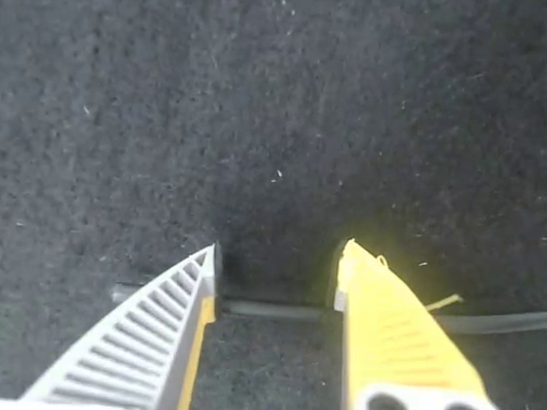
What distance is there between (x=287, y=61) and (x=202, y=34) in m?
0.02

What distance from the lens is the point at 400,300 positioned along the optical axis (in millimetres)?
102

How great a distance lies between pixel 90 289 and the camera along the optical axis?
126 mm

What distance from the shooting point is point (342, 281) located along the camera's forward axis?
0.367 ft

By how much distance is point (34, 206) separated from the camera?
0.391ft

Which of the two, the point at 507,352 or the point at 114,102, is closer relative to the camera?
the point at 114,102

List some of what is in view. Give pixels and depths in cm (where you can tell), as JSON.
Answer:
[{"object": "black cable", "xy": [270, 309]}, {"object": "worktop", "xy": [260, 78], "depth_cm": 11.3}]

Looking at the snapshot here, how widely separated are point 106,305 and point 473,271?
10.0 cm

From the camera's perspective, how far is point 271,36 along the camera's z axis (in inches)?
4.34

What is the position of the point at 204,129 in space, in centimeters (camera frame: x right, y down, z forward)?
(-1.7, -1.9, 11.6)

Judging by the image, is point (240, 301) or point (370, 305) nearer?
point (370, 305)

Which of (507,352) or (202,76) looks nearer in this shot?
(202,76)

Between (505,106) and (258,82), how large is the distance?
6.2 centimetres

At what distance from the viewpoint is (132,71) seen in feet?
0.36

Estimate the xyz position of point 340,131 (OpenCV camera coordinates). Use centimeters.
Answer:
(1.7, -1.9, 11.7)

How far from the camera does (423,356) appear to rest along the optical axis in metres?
0.09

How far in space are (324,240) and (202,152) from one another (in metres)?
0.04

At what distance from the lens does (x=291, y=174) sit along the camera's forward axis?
0.393ft
